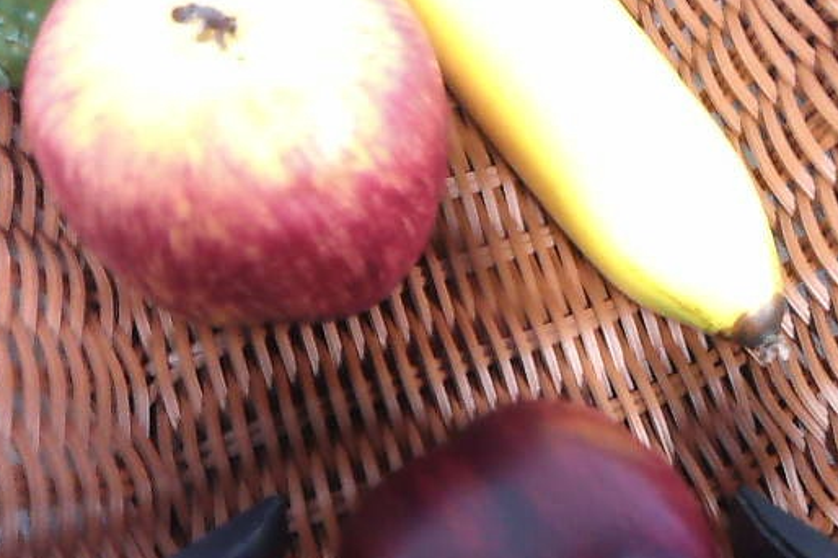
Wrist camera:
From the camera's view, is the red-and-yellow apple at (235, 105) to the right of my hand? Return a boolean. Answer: False
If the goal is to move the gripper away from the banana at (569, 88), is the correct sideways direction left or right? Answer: Left
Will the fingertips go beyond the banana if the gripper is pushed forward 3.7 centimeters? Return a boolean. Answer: False
